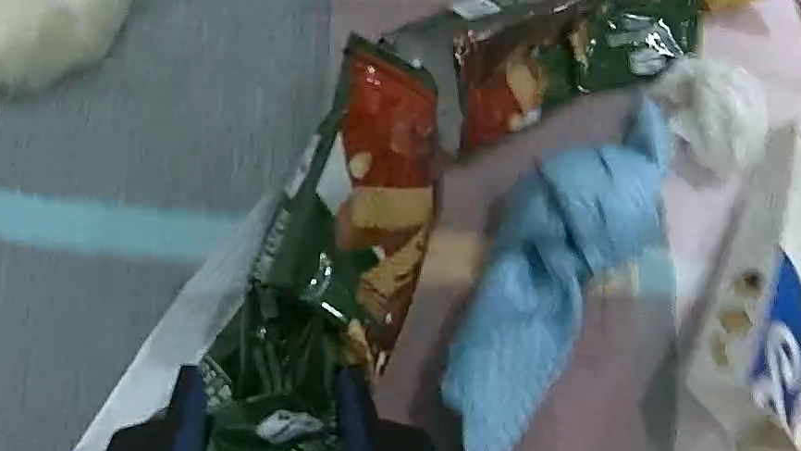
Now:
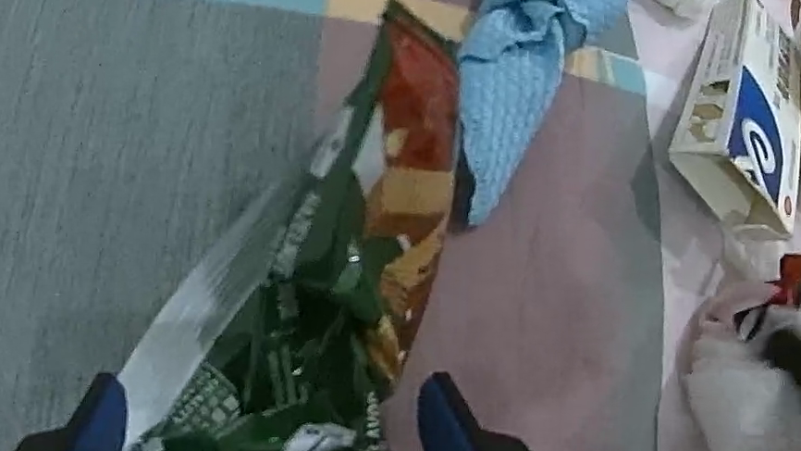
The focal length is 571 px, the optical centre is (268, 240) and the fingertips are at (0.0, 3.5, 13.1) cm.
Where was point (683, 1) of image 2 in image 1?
[721, 163]
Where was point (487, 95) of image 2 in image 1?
[490, 377]
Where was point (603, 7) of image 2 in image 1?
[627, 241]
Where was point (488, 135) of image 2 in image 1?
[490, 415]
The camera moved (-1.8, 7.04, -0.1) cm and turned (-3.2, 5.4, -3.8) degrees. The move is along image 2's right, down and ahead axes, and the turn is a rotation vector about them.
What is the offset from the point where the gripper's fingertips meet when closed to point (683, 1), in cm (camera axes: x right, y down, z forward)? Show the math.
Match in image 1: (721, 163)
Lens distortion: too large to triangulate
Estimated depth ≈ 17.0 cm
Right of the camera ≈ 16.8 cm
Down from the camera ≈ -9.7 cm
Offset = (right, down, depth) − fingertips = (16.8, -9.7, 17.0) − (0.0, 3.5, 13.1) = (16.8, -13.2, 3.9) cm
Between the fingers? no
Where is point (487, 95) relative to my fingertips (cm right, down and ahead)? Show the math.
Match in image 1: (490, 377)
Lens distortion: too large to triangulate
Estimated depth ≈ 14.2 cm
Right of the camera ≈ 5.9 cm
Down from the camera ≈ -3.9 cm
Offset = (right, down, depth) − fingertips = (5.9, -3.9, 14.2) − (0.0, 3.5, 13.1) = (5.9, -7.4, 1.1) cm
Between the fingers? no
